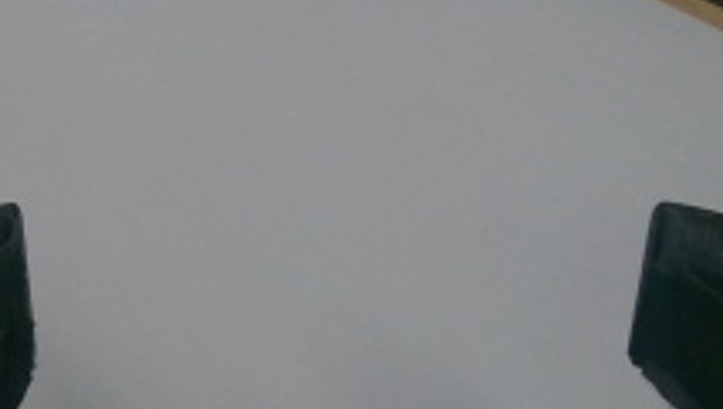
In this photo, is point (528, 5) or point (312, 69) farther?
point (528, 5)

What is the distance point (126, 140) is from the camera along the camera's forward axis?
0.20 metres

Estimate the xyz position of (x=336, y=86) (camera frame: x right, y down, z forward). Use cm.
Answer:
(-0.9, -4.1, 25.6)

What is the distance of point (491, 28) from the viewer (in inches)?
12.69

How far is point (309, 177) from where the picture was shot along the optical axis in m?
0.21

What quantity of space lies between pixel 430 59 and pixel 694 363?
0.21 m

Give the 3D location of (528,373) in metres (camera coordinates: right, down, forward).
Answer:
(0.040, 0.041, 0.186)

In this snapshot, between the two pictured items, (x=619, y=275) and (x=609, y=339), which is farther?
(x=619, y=275)

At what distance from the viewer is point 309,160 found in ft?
0.72

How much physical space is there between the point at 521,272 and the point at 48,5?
7.01 inches

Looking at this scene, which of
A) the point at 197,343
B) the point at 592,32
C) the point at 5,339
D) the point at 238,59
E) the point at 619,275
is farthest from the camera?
the point at 592,32

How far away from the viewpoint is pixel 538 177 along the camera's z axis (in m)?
0.25

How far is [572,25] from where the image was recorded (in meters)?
0.35

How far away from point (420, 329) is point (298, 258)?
0.04 metres

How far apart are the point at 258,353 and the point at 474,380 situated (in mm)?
52

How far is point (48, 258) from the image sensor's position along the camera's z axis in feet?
0.54

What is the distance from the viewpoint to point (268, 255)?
18.8 cm

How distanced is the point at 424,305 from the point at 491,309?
19mm

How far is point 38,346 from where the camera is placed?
5.85 inches

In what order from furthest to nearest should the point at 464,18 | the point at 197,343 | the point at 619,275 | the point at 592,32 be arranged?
1. the point at 592,32
2. the point at 464,18
3. the point at 619,275
4. the point at 197,343

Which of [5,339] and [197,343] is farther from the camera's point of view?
[197,343]

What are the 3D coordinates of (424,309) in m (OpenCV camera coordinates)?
(0.015, 0.027, 0.191)
